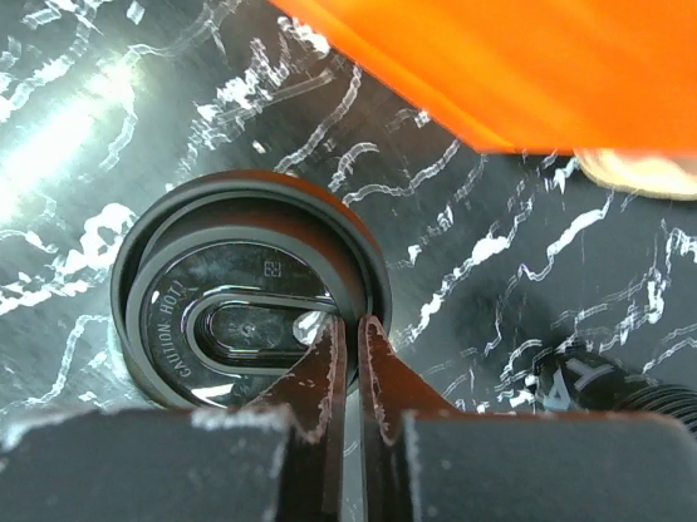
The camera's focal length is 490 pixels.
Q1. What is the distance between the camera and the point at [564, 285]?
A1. Approximately 35.7 centimetres.

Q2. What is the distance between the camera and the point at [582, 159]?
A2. Approximately 28.4 centimetres.

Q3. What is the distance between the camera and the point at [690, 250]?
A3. Approximately 36.4 centimetres.

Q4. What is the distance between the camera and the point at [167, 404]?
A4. Approximately 15.7 centimetres.

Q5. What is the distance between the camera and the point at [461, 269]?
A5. Approximately 34.4 centimetres.

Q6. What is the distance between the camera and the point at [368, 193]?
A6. Approximately 32.4 centimetres.

